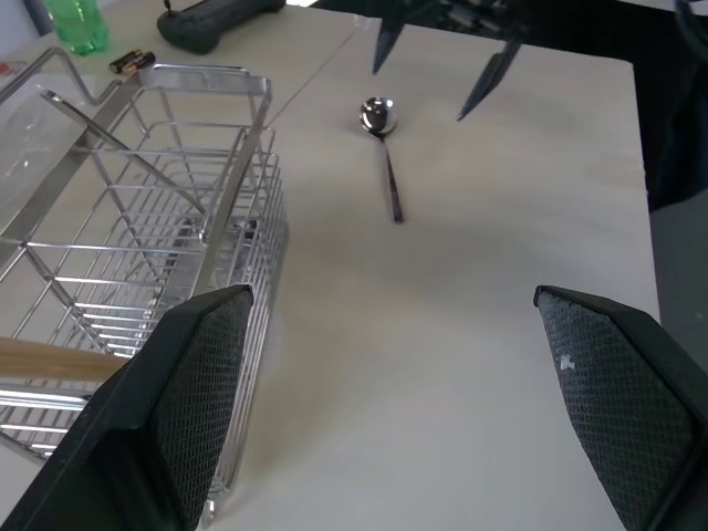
[INFO] pixel x=399, y=511 distance to camera (cm): 23
[INFO] pixel x=122, y=39 distance to camera (cm): 59
[INFO] pixel x=434, y=210 distance to camera (cm): 38
[INFO] pixel x=392, y=415 distance to camera (cm): 26
[INFO] pixel x=651, y=477 distance to camera (cm): 6
[INFO] pixel x=365, y=230 distance to camera (cm): 36
